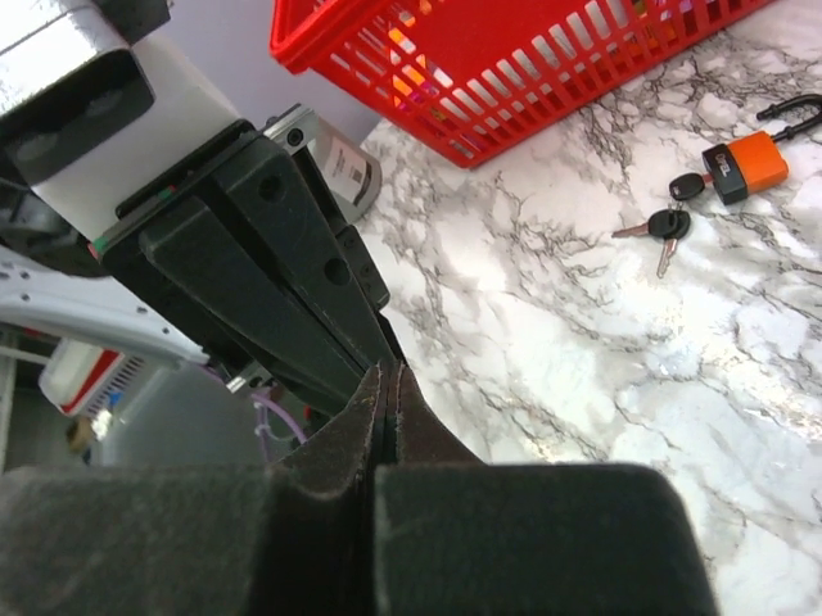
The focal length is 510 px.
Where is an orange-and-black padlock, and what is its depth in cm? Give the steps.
Location: (746, 166)
Opposite edges: (741, 139), (774, 185)
Apparent size = sqrt((774 - 741)^2 + (185 - 139)^2) = 57 px
True size ≈ 4.1 cm
Distance from the camera = focal length * true size / apparent size = 510 * 4.1 / 57 = 36.7 cm
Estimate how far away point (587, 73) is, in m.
0.450
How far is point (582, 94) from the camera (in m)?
0.466
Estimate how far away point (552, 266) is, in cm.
45.0
